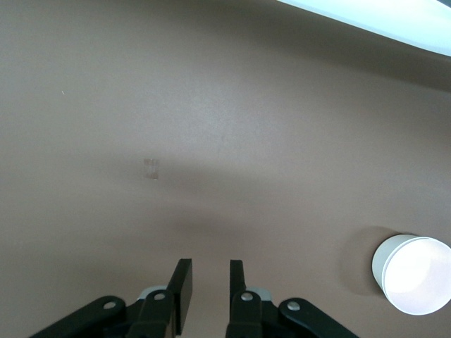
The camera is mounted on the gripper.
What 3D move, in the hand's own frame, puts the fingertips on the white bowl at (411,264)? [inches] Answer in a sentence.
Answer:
Shift 12.3 inches right, 4.5 inches down and 10.8 inches forward.
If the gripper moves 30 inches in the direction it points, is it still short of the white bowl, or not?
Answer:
No
